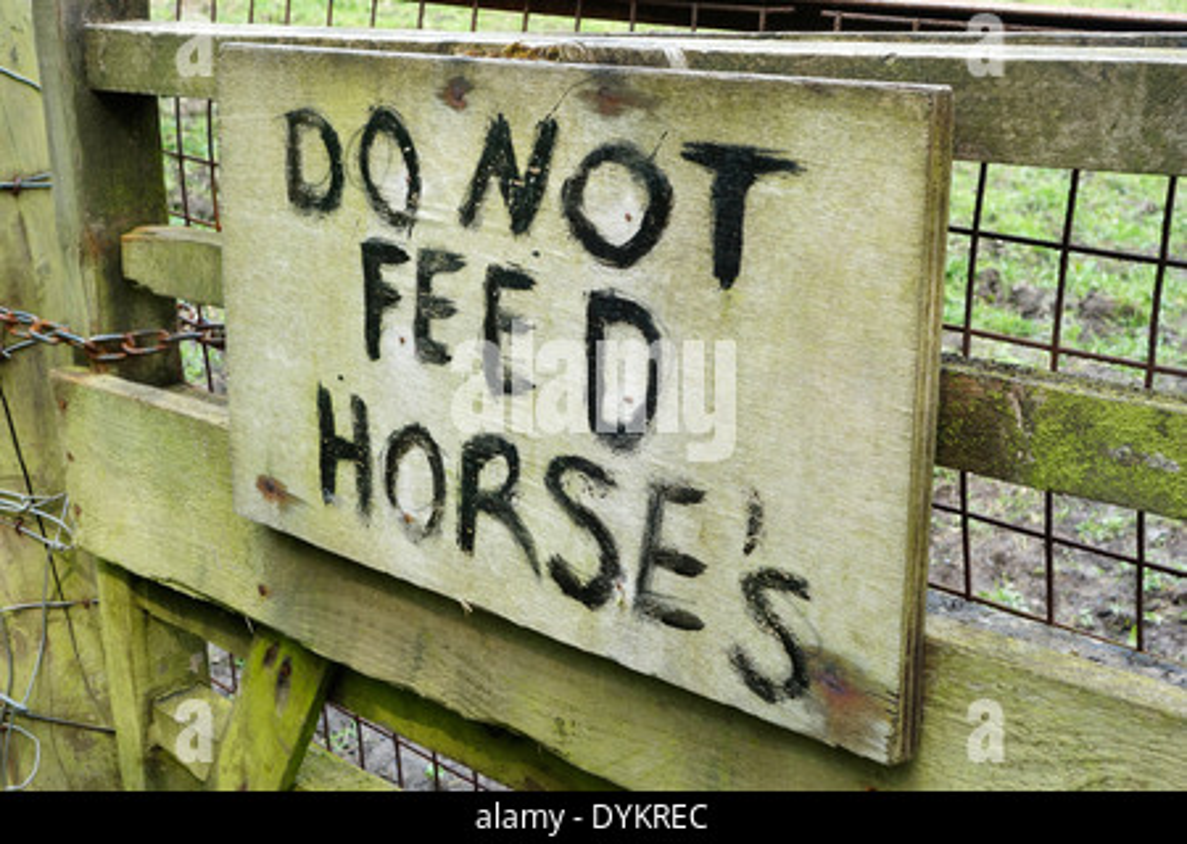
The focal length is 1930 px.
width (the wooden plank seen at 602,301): 0.56 m
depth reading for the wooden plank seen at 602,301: 1.37 m
